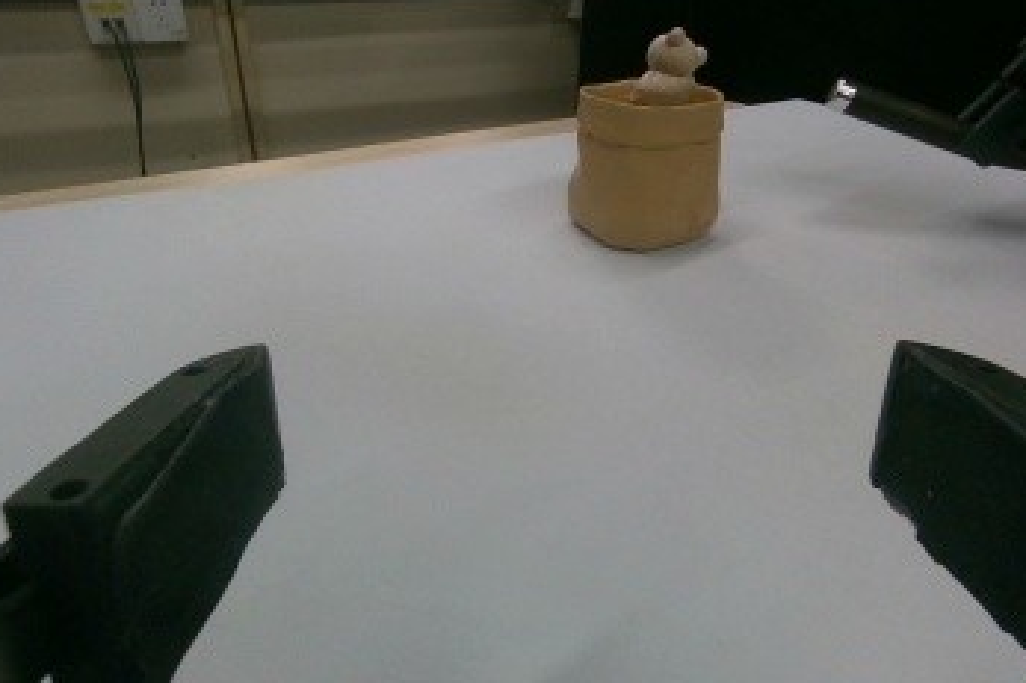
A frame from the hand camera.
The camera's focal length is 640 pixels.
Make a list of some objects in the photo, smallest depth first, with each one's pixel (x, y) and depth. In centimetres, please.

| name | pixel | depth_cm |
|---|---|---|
| tan fabric basket | [646, 178] | 32.5 |
| small beige plush toy | [672, 57] | 34.1 |

